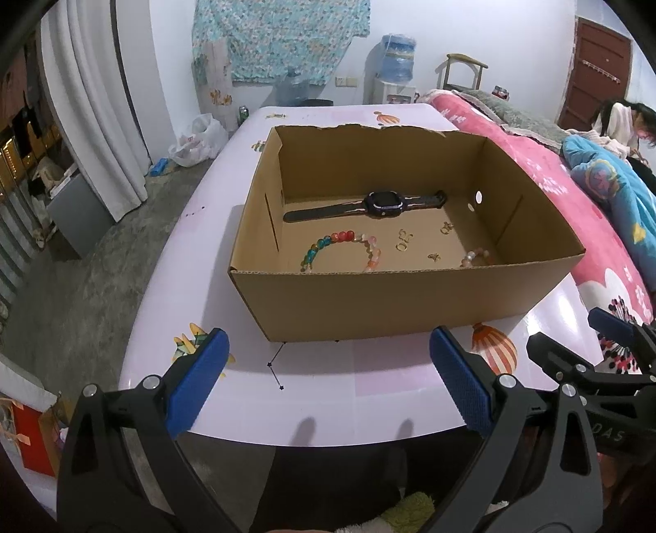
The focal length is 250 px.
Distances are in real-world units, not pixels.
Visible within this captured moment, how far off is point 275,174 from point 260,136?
304 millimetres

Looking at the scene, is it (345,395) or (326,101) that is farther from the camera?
(326,101)

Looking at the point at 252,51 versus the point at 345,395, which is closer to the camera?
the point at 345,395

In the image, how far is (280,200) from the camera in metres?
0.32

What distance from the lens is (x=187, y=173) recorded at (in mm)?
1341

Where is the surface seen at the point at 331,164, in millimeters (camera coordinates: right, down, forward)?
(1, -128, 314)

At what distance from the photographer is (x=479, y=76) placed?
148.6 centimetres

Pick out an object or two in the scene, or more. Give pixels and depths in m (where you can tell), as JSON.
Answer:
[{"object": "person", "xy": [627, 123]}, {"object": "pale bead bracelet", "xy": [476, 257]}, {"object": "plastic bag", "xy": [199, 142], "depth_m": 1.336}, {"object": "colourful bead bracelet", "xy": [340, 250]}, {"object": "gold earring", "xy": [447, 226], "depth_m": 0.317}, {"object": "open cardboard box", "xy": [394, 299], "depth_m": 0.170}]

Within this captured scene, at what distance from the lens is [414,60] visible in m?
1.48

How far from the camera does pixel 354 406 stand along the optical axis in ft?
0.63

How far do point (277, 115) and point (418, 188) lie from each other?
0.47m

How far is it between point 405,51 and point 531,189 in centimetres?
178.9

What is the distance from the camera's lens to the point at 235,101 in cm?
164.7

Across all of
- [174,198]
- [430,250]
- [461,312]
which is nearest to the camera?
[461,312]

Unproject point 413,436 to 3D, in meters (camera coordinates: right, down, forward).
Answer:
(0.072, 0.151, 0.171)

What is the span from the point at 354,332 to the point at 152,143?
189.6 centimetres

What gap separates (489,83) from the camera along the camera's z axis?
1536mm

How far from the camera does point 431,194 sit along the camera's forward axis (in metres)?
0.35
